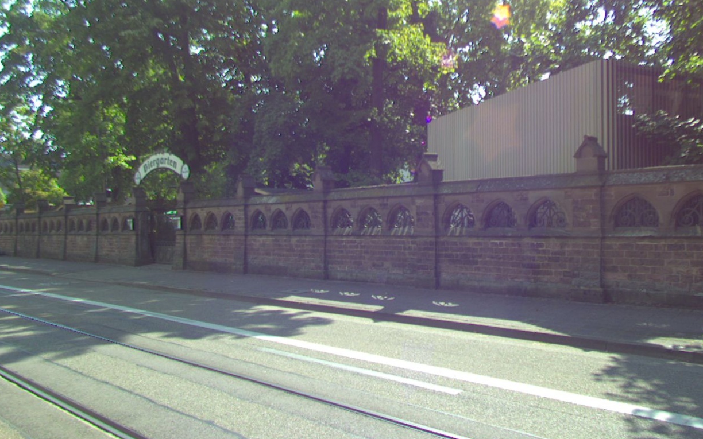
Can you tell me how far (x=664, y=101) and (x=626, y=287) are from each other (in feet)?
15.2

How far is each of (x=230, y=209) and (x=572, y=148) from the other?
33.5 feet

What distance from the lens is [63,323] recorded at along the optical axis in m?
9.47

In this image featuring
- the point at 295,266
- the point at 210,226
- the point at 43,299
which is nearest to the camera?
the point at 43,299

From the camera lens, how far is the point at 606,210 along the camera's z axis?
950 cm

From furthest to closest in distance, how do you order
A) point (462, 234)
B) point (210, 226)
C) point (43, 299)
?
point (210, 226)
point (43, 299)
point (462, 234)

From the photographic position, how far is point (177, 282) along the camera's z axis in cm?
1636

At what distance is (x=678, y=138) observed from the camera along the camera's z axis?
1097 centimetres

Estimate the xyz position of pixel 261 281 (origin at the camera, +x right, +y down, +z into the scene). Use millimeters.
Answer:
(-2382, 1616, 15558)

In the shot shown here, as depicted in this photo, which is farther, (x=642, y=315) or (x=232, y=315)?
(x=232, y=315)

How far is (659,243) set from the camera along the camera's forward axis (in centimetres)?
892

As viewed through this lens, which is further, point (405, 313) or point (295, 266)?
point (295, 266)

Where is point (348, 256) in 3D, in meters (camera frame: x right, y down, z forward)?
(-0.04, 0.87, 13.91)

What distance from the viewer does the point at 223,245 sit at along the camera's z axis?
17.9 metres

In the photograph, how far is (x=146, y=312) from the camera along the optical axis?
10768 mm

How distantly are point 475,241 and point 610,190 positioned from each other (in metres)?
2.81

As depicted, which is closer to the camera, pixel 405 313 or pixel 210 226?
pixel 405 313

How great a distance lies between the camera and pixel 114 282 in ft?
57.7

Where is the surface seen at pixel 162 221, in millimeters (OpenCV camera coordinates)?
(-7178, 68, 22474)

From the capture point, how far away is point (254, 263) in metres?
16.7

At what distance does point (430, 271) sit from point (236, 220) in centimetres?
731

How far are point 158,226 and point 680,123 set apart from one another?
60.4ft

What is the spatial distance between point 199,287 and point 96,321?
522cm
